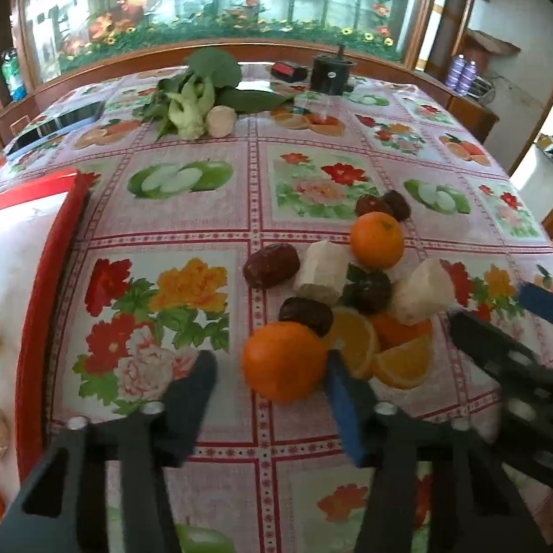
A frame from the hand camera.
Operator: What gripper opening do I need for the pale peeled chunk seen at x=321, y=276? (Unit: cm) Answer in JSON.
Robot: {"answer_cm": 2.4}
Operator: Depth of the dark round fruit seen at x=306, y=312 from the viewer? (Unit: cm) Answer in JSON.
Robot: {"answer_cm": 12.7}
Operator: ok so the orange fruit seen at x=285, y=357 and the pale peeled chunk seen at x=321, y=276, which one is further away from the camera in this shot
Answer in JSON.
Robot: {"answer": "pale peeled chunk"}
